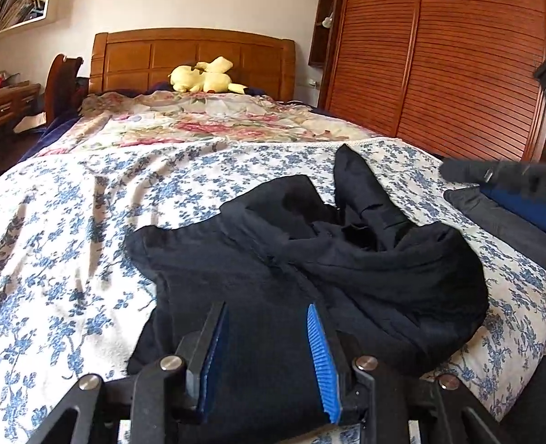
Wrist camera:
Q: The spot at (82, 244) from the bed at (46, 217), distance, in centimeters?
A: Approximately 13.0 centimeters.
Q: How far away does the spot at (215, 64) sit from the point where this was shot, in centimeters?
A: Approximately 156.3 centimeters.
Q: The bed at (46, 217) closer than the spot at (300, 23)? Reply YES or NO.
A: YES
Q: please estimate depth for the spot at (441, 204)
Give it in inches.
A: The depth is 24.5 inches.
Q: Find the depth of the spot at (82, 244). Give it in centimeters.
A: Looks like 31.2 centimeters.
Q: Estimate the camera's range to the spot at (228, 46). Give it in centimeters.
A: Approximately 164.7 centimeters.
